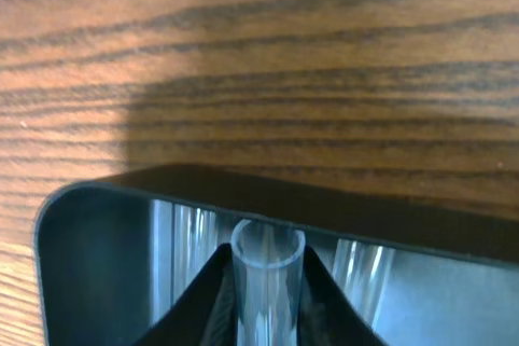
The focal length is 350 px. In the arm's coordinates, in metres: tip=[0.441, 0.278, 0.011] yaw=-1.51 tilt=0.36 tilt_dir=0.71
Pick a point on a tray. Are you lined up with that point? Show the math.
Tray: pixel (84, 248)
Spot straight below the gripper: (283, 226)
Offset right in the image ~ -0.058 m
Offset up in the image ~ -0.001 m
Image right, in the arm's axes = (cos(yaw), sin(yaw)) = (cos(-1.51), sin(-1.51)) = (0.061, -0.998)
Image up, in the arm's axes = (-sin(yaw), cos(yaw)) = (0.998, 0.061)
Move = offset right * image right + offset up * image up = -0.058 * (0.061, -0.998) + (-0.001) * (0.998, 0.061) = (-0.005, 0.058) m
New position = tip + move = (0.441, 0.278) + (-0.005, 0.058) = (0.436, 0.336) m
Length of the move = sqrt((-0.005)**2 + 0.058**2) = 0.058 m
Lined up (within 0.02 m)? 0.058 >= 0.02, so no
